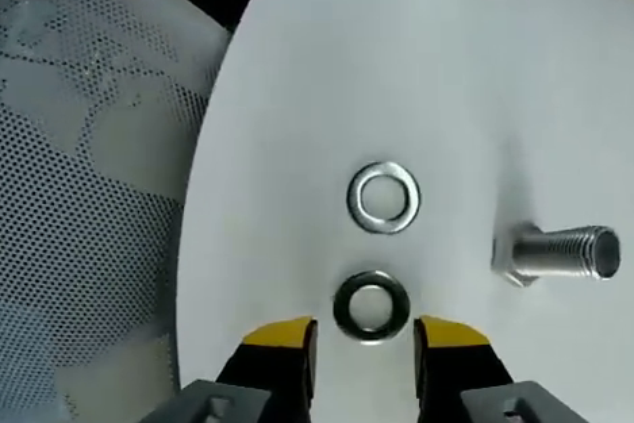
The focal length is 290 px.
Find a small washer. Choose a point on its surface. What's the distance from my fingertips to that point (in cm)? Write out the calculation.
Where the fingertips would meet: at (376, 310), depth ≈ 12.8 cm
Small washer: at (381, 169), depth ≈ 14.3 cm
Forward = object depth − fingertip depth = 14.3 − 12.8 = 1.5 cm
Right of the fingertips ≈ 0.3 cm
Down from the fingertips ≈ -6.8 cm
Straight-line distance = √(forward² + right² + down²) = √(1.5² + 0.3² + (-6.8)²) = 7.0 cm
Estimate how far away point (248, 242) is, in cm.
14.1
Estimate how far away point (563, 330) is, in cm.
12.0
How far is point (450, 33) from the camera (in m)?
0.16
